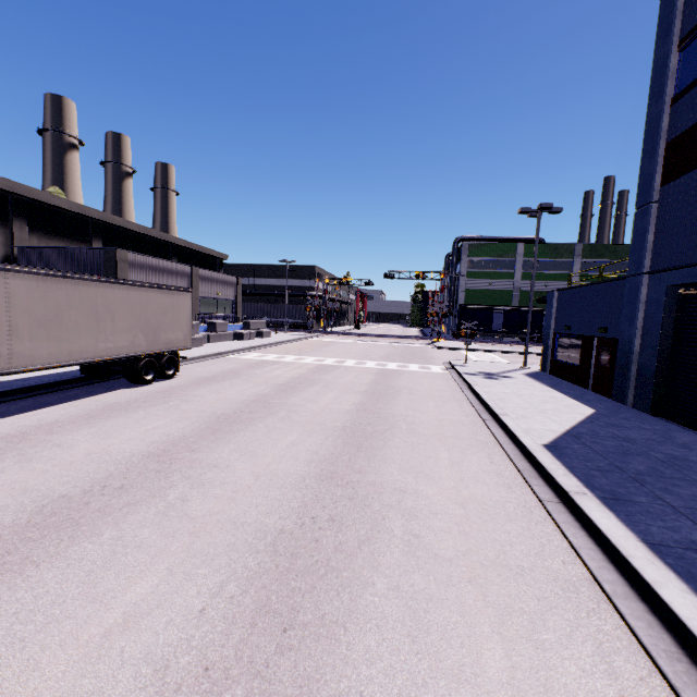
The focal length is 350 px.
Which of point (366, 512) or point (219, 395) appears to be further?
point (219, 395)

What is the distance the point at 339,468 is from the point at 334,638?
12.4 feet

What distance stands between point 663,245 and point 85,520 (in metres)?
17.3

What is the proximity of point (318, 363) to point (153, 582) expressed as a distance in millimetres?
18426

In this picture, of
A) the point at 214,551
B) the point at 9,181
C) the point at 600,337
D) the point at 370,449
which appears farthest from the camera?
the point at 9,181

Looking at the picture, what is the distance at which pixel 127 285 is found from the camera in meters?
12.6

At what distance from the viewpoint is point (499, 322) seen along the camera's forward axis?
179 feet

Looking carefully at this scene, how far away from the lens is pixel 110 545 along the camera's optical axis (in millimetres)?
4602

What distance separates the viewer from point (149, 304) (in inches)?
539

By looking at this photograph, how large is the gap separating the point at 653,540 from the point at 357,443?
18.2 ft

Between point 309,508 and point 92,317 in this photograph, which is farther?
point 92,317

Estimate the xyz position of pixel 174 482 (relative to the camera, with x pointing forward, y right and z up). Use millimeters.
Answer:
(6305, -3142, -2433)

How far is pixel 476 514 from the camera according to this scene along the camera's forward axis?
5.75 metres

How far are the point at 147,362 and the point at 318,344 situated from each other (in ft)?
73.6

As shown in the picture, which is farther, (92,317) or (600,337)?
(600,337)

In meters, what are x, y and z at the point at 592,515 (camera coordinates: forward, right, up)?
(5.34, 3.75, -2.56)

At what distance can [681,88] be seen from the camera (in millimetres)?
11812

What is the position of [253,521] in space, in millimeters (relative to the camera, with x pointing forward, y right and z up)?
(5277, -1443, -2614)

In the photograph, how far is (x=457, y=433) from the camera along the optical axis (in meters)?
9.77

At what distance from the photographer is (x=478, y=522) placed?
218 inches

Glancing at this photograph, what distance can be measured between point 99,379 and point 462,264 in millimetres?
50935

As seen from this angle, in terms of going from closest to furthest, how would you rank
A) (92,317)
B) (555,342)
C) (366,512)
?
(366,512) → (92,317) → (555,342)

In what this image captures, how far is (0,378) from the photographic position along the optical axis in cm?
1270
